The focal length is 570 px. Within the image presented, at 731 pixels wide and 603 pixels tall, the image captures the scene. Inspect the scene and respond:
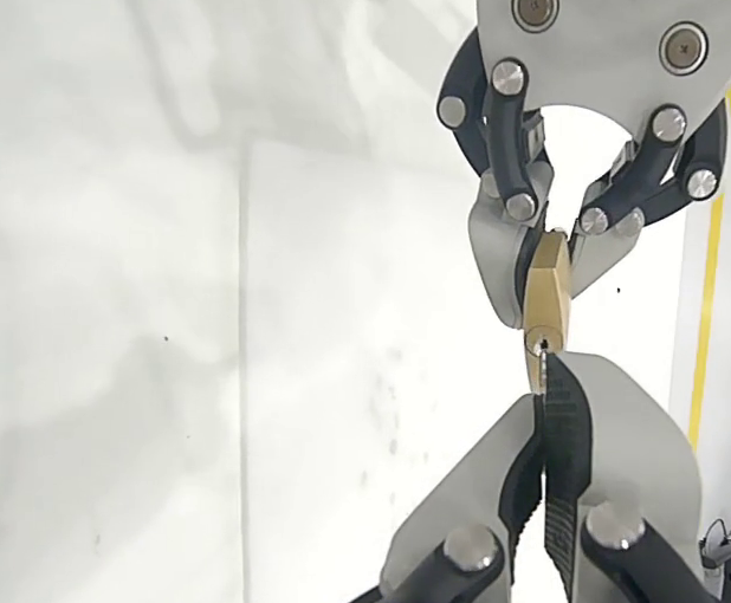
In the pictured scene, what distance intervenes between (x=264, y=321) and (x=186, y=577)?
0.115 m

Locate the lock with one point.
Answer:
[547,293]

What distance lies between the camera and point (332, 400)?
0.278m

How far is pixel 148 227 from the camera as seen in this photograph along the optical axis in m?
0.240

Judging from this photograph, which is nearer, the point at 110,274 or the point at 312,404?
the point at 110,274

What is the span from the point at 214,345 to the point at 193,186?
0.063 metres

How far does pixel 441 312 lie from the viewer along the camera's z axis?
0.309 meters

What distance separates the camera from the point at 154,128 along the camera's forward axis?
0.788 feet

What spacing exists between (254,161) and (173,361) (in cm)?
8.8

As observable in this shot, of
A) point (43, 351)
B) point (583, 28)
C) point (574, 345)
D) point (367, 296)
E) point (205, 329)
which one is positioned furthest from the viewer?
point (574, 345)

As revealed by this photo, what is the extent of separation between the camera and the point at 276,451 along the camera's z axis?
26.5 cm

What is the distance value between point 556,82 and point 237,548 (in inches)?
8.91

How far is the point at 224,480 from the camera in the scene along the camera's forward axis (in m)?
0.254

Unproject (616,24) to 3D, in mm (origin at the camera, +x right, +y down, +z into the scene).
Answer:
(59, -67, 133)

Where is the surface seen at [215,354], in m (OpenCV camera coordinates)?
(-0.060, 0.022, 0.252)

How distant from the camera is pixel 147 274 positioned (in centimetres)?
24.0

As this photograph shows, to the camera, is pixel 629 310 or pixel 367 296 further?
pixel 629 310

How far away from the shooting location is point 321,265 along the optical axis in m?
0.274
